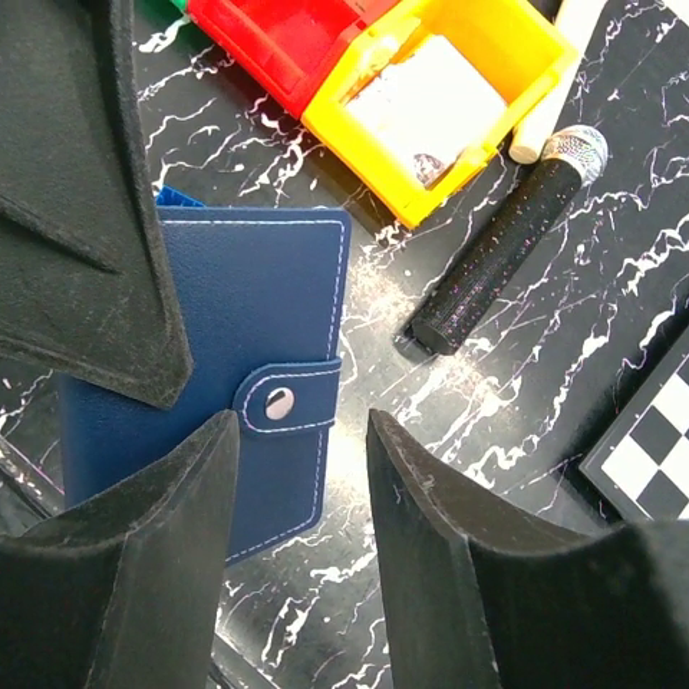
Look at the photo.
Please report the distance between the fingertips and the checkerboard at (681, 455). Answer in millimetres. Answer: roughly 420 millimeters
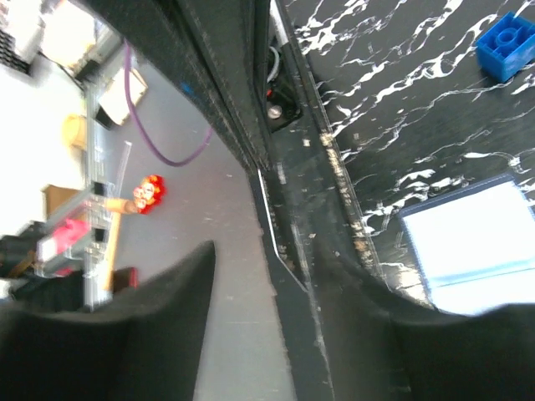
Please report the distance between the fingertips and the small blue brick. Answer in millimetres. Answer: roughly 285 millimeters
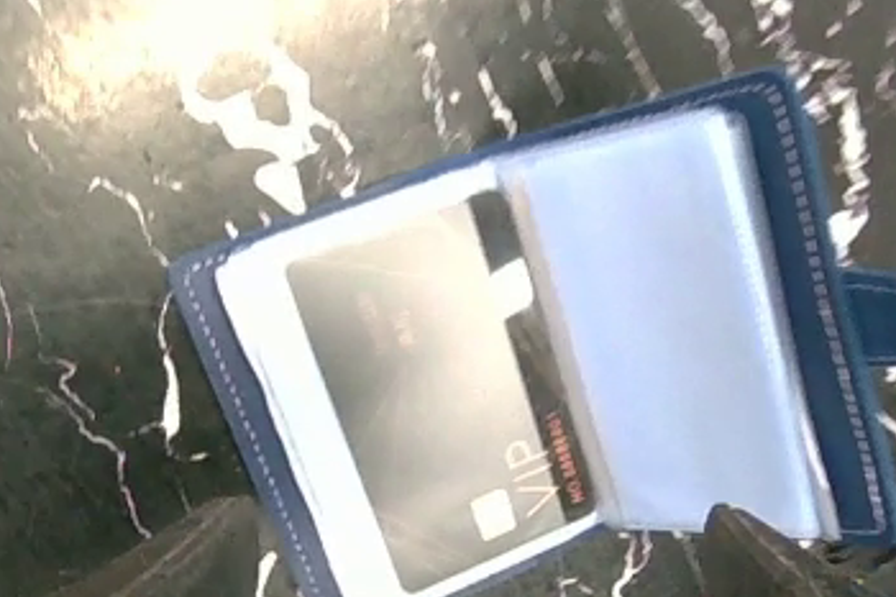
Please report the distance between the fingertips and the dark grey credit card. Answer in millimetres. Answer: roughly 95 millimeters
